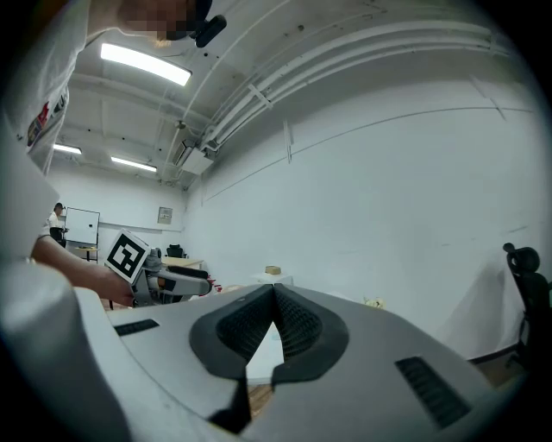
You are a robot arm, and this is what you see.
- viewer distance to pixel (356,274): 0.90 m
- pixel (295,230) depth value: 1.35 m
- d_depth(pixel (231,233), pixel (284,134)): 0.41 m
